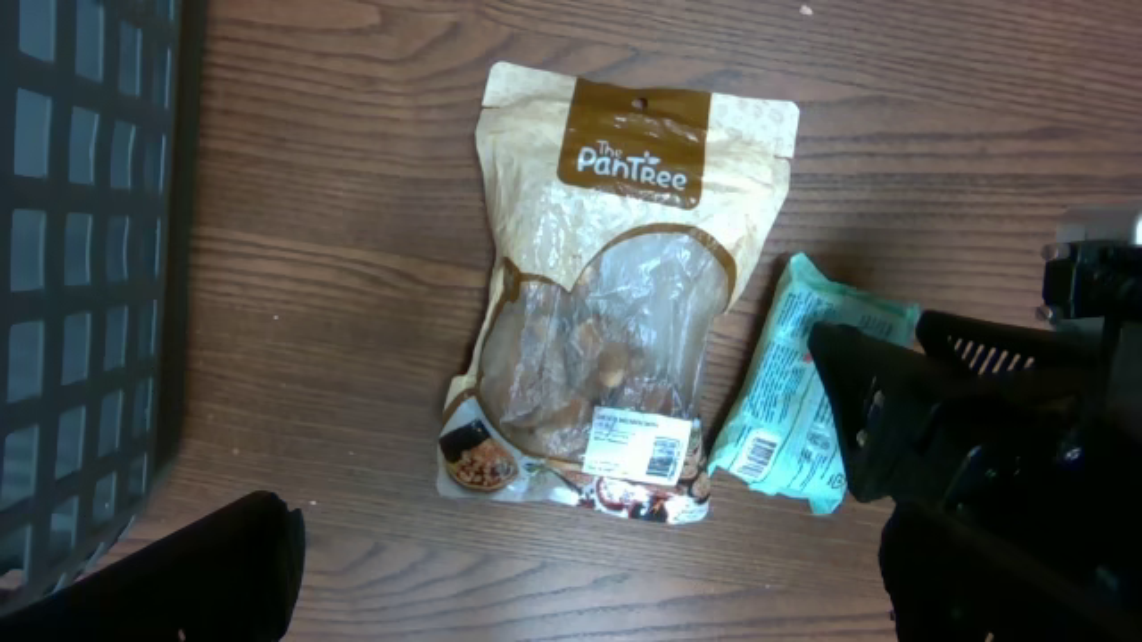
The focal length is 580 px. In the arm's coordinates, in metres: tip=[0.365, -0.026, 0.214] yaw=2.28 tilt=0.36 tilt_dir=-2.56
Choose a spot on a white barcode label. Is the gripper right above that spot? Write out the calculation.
White barcode label: pixel (752, 466)
Going straight down, the gripper lands at: (556, 352)
Gap right in the image ≈ 0.104 m
Gap up in the image ≈ -0.063 m
Image right, in the arm's axes = (cos(yaw), sin(yaw)) = (cos(2.28), sin(2.28)) = (-0.651, 0.759)
Image up, in the arm's axes = (-sin(yaw), cos(yaw)) = (-0.759, -0.651)
Move = gap right * image right + gap up * image up = 0.104 * (-0.651, 0.759) + (-0.063) * (-0.759, -0.651) = (-0.020, 0.120) m
New position = tip + move = (0.365, -0.026) + (-0.020, 0.120) = (0.345, 0.094) m
Length of the move = sqrt((-0.020)^2 + 0.120^2) = 0.122 m
Lined up (within 0.02 m)? 0.122 >= 0.02, so no
